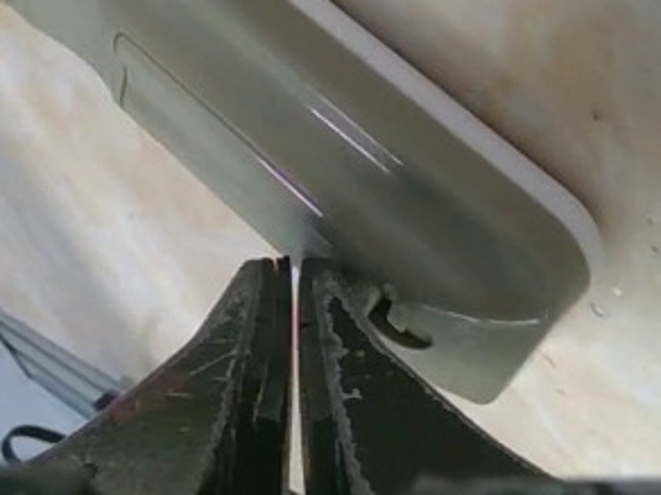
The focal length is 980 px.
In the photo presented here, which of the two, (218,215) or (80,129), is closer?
(218,215)

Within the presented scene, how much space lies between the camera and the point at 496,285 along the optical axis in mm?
131

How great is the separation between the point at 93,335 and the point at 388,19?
34.5cm

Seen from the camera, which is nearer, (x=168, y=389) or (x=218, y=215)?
(x=168, y=389)

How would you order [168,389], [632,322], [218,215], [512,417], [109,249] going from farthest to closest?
[109,249] > [218,215] > [512,417] > [632,322] > [168,389]

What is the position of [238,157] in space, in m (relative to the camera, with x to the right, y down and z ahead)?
(-0.014, -0.014, 0.151)

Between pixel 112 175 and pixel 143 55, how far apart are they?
0.132 m

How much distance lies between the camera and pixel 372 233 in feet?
0.452

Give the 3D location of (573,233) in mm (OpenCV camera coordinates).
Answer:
(32, -2, 129)

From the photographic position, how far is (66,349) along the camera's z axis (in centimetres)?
53.8

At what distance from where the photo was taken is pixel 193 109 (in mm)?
152

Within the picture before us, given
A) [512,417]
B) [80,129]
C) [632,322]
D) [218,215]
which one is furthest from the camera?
[80,129]

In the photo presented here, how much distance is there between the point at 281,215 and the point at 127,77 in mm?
36

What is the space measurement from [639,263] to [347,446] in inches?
2.67

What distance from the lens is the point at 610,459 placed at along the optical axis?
0.175 m

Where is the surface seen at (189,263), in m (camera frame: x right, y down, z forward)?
(-0.040, 0.004, 0.280)

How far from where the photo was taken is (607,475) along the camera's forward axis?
0.180 meters

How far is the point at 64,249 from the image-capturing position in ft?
1.254

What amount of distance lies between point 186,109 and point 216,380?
0.225ft

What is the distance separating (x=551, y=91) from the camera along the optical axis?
0.123 m

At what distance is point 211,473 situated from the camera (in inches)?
2.86
